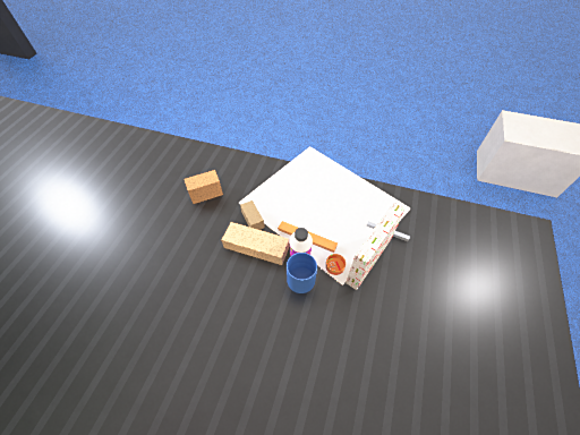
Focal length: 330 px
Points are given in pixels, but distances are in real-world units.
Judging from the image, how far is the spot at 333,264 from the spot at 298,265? 8.5 cm.
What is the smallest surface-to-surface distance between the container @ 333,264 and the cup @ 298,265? 3.2 cm.
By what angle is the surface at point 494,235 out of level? 0 deg.
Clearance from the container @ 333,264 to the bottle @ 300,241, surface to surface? 3.9 cm.
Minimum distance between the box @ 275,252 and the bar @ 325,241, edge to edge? 3.0 cm.
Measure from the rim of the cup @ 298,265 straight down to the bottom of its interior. 6.8 cm.
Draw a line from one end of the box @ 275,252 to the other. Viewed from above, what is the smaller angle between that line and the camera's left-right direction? 19 deg.
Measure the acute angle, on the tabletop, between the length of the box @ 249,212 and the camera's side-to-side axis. 63 deg.
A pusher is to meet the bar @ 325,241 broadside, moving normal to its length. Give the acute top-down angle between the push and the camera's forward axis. 26 deg.
